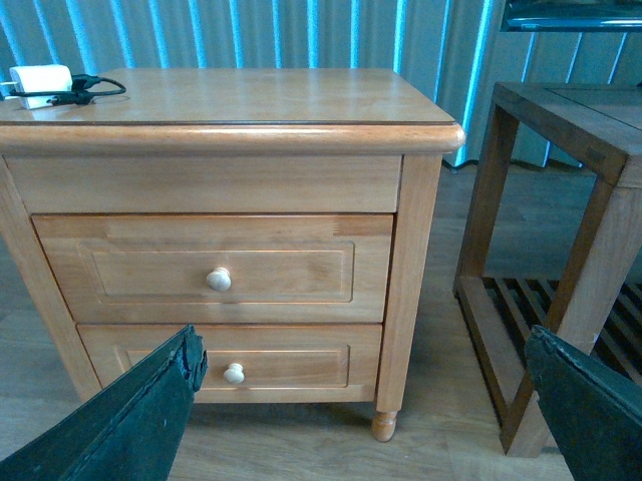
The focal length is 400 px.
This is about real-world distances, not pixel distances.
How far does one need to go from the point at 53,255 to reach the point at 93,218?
0.221 feet

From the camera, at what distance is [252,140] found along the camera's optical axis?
0.349 m

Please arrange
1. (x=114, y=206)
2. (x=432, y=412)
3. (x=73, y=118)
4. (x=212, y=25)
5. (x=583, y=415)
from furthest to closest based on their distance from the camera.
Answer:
(x=212, y=25), (x=432, y=412), (x=114, y=206), (x=73, y=118), (x=583, y=415)

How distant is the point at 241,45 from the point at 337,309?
1385 millimetres

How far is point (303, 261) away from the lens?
1.418 feet

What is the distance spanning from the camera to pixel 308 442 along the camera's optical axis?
24.40 inches

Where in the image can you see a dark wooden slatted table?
[562,200]

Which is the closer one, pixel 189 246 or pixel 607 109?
pixel 189 246

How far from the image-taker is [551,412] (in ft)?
0.288

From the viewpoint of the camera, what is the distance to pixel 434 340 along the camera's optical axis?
81.1 cm

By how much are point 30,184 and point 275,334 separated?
29.5 cm

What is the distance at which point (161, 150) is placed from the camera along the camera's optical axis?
34.7 cm

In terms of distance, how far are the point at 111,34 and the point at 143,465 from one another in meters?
1.846

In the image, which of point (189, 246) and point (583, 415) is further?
point (189, 246)

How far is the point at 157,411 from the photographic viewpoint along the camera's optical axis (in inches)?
3.19

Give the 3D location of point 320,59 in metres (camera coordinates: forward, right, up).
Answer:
(1.530, -0.004, 0.715)

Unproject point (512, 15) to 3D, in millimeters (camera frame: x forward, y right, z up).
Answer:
(482, 233, 281)

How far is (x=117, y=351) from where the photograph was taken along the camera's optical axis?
49.4 centimetres
